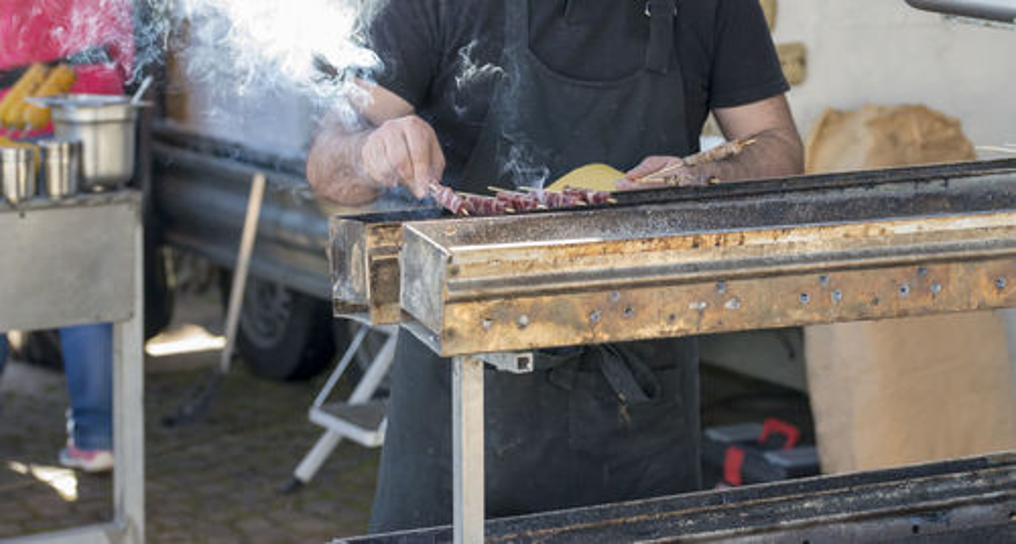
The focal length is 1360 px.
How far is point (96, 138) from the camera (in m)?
4.027
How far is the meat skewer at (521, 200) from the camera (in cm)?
199.5
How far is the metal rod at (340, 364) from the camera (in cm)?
518.0
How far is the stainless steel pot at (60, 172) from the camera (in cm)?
393.4
